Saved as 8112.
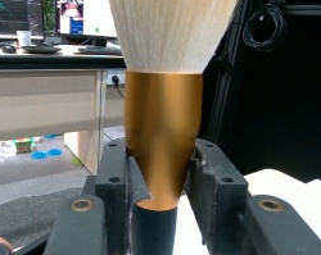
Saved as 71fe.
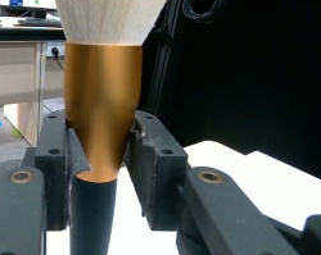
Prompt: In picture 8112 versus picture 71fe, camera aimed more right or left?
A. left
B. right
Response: A. left

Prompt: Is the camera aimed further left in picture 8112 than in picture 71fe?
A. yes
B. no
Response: A. yes

